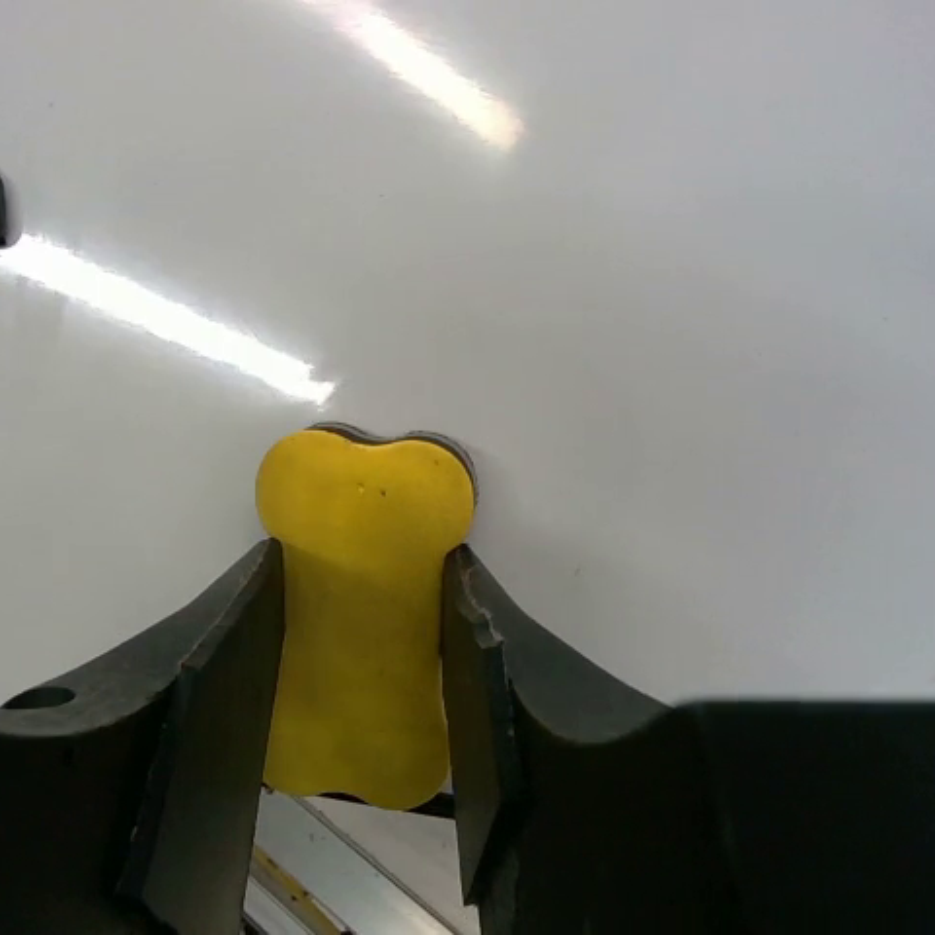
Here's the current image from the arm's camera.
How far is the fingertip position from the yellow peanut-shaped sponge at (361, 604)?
1.1 cm
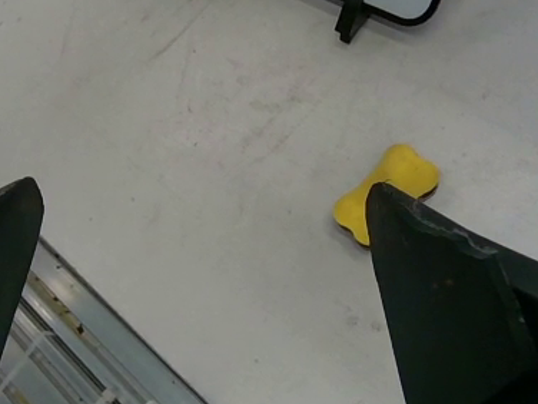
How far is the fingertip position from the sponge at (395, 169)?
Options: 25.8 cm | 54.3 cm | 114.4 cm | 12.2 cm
25.8 cm
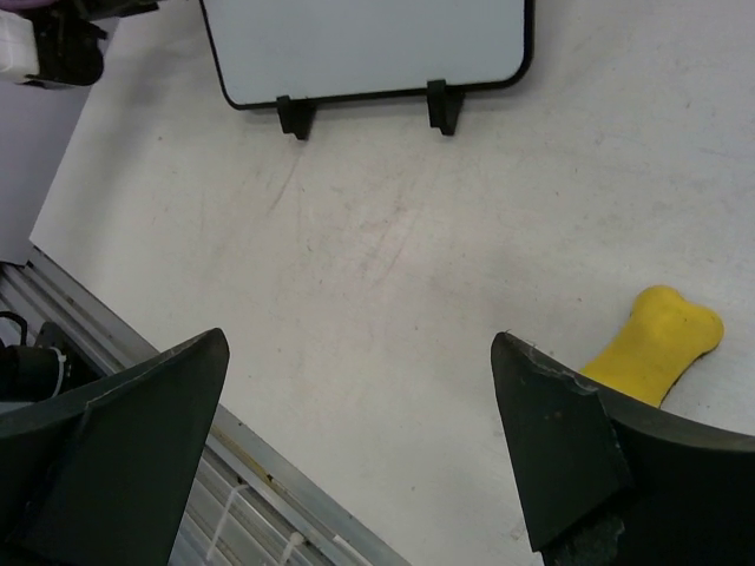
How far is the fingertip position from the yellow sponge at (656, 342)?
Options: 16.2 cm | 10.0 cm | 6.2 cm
16.2 cm
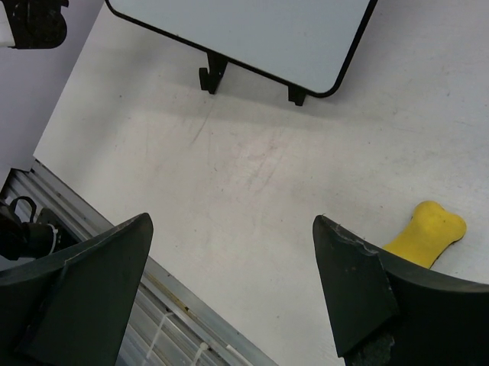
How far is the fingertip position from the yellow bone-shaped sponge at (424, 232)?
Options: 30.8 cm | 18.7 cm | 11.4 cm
18.7 cm
